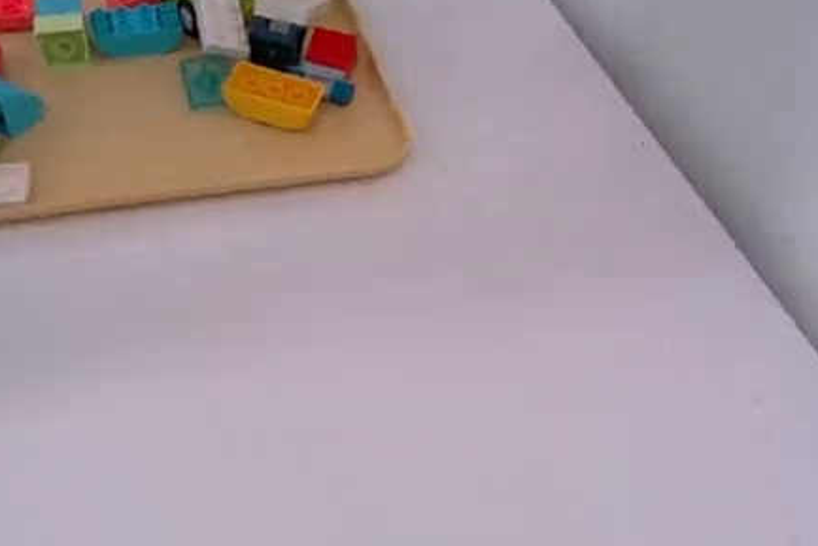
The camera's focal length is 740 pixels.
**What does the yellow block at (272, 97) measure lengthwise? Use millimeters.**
64 mm

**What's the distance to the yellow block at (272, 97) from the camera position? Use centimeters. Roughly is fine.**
50 cm

